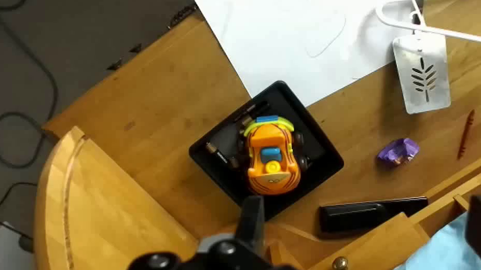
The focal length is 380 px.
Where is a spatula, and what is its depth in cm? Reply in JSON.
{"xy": [407, 76], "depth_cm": 56.9}
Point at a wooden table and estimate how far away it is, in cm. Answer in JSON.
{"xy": [164, 97], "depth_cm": 55.1}
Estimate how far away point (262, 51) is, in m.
0.545
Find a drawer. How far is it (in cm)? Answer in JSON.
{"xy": [377, 252], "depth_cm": 49.1}
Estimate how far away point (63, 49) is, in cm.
118.7
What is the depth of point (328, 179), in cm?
65.7
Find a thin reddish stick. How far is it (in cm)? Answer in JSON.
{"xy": [465, 133], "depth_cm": 65.6}
